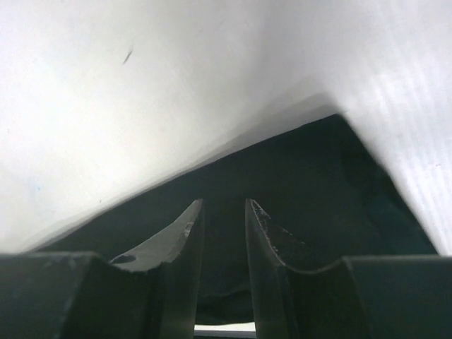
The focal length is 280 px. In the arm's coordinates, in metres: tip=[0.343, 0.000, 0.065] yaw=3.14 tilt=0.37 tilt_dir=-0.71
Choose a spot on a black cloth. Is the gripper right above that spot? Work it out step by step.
Black cloth: at (313, 176)
Going straight down, the gripper lands at: (245, 157)
Error right in the image ≈ 0.046 m
Error up in the image ≈ -0.008 m
Image right, in the arm's axes = (cos(yaw), sin(yaw)) = (cos(3.14), sin(3.14)) = (-1.000, 0.002)
Image up, in the arm's axes = (-sin(yaw), cos(yaw)) = (-0.002, -1.000)
Move = error right * image right + error up * image up = 0.046 * (-1.000, 0.002) + (-0.008) * (-0.002, -1.000) = (-0.046, 0.008) m
New position = tip + move = (0.343, 0.000) + (-0.046, 0.008) = (0.297, 0.008) m
Length of the move = sqrt((-0.046)^2 + 0.008^2) = 0.047 m
Lined up (within 0.02 m)? 0.047 >= 0.02, so no
